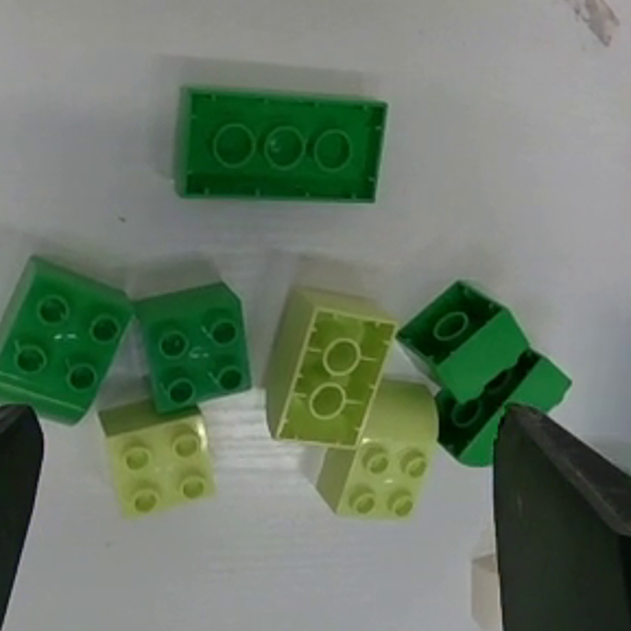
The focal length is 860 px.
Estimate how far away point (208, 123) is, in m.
0.251
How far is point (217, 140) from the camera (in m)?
0.250
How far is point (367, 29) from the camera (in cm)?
26.6
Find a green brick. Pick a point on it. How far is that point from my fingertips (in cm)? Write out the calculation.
Where the fingertips would meet: at (235, 431), depth ~ 14.9 cm
Green brick: at (249, 143), depth ~ 25.6 cm
Forward = object depth - fingertip depth = 25.6 - 14.9 = 10.7 cm
Right of the fingertips ~ 0.0 cm
Down from the fingertips ~ -7.4 cm
Distance = sqrt(forward**2 + right**2 + down**2) = sqrt(10.7**2 + 0.0**2 + (-7.4)**2) = 13.0 cm
